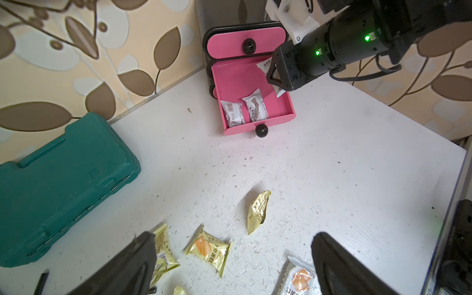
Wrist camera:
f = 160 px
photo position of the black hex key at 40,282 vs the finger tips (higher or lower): lower
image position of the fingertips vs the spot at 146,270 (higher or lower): higher
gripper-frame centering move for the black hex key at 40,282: 13.0 inches left, then 9.1 inches down
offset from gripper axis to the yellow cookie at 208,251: 1.9 inches left, then 7.9 inches down
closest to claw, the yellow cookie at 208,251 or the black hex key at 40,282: the yellow cookie
